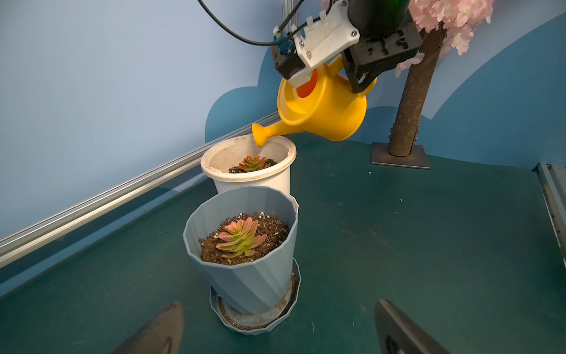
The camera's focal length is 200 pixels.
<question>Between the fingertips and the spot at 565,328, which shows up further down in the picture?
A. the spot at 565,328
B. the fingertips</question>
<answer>A</answer>
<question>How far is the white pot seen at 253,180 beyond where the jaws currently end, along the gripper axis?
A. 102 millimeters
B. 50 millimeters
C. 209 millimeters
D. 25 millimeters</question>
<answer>C</answer>
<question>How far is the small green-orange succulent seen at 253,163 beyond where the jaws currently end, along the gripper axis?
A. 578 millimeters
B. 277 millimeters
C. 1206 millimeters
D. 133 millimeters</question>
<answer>B</answer>
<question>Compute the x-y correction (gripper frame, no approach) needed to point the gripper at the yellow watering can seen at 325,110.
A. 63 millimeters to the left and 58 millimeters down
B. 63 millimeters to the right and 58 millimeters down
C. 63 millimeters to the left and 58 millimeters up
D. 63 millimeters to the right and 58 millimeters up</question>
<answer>D</answer>
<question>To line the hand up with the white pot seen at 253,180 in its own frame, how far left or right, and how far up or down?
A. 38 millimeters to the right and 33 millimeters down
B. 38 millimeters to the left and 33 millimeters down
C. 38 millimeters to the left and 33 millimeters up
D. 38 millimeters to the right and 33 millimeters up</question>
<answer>B</answer>
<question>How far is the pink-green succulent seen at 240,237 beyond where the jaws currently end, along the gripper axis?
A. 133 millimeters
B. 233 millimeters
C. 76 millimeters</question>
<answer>A</answer>
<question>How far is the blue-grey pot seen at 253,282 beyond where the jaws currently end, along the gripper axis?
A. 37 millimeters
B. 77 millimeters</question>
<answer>B</answer>
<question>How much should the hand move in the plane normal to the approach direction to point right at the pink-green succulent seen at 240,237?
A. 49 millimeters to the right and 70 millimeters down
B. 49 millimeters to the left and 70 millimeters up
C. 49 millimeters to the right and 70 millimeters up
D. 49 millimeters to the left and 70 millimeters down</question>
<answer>D</answer>
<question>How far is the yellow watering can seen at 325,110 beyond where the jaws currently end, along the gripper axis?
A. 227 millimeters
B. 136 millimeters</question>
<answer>A</answer>
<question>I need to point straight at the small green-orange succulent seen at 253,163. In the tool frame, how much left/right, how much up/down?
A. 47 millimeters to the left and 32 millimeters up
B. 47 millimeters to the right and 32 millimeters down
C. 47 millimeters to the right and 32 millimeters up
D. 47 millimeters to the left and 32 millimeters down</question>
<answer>D</answer>
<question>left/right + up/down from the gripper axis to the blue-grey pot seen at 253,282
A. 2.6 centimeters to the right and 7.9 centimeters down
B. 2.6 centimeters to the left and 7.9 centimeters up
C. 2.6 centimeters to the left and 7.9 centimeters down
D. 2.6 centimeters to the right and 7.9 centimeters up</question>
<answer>C</answer>
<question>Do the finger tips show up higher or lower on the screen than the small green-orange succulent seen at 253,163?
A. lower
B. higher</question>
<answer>A</answer>
